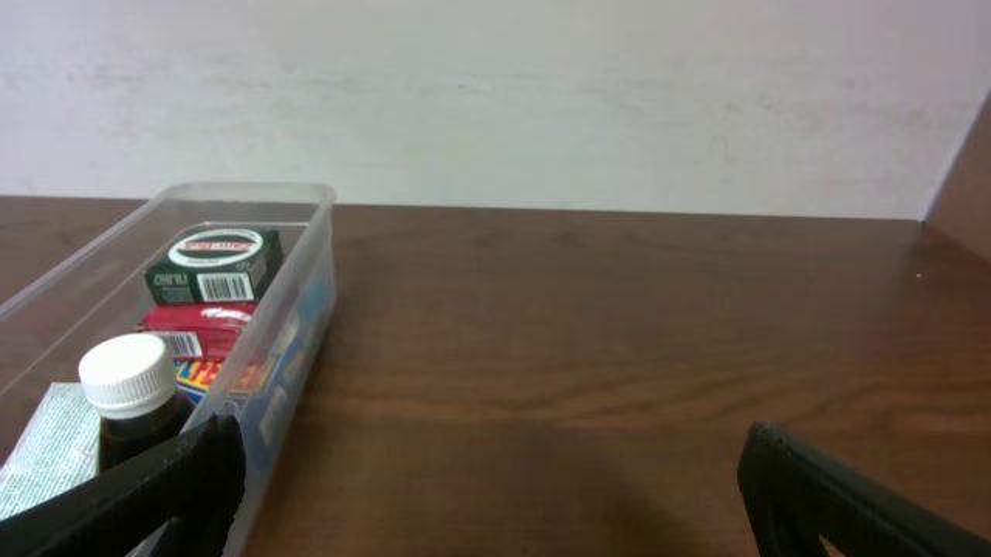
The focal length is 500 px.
(1) Suppose you drive the end effector forward by 400 mm. Would you still come up short of the dark green Zam-Buk box @ x=219, y=265?
Solution: no
(2) Along the tool's pointing axis, how far past the tip is the bottle @ x=135, y=396?
Solution: Around 79 mm to go.
(3) What is the forward (approach-axis) distance from the jaw tips to the container @ x=84, y=304?
Solution: About 183 mm, forward only.
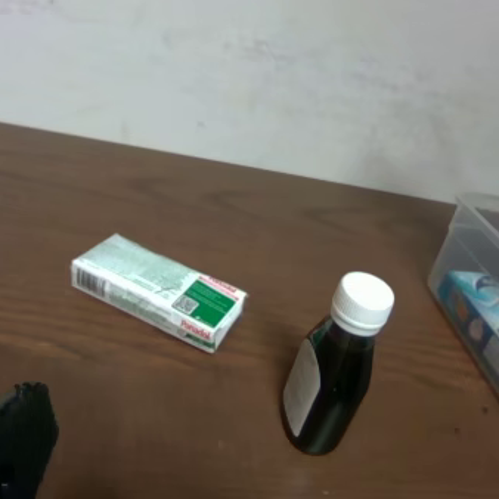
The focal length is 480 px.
(4) Suppose you drive the end effector forward by 100 mm. Would you still come up short of the box @ x=171, y=297?
Solution: yes
(5) Along the tool's pointing axis, how far past the tip is the white cap @ x=362, y=301?
Solution: Around 133 mm to go.
(6) What is the forward (approach-axis) distance from the jaw tips to the bottle @ x=329, y=375?
Solution: About 130 mm, forward only.
